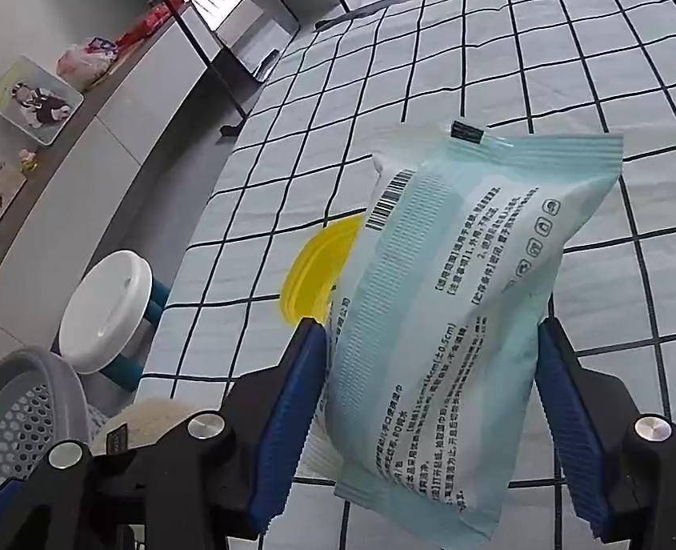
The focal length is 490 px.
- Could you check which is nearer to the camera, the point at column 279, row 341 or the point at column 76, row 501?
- The point at column 76, row 501
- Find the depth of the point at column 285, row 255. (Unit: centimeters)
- 27.6 centimeters
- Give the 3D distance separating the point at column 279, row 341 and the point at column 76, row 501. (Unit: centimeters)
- 17.7 centimeters
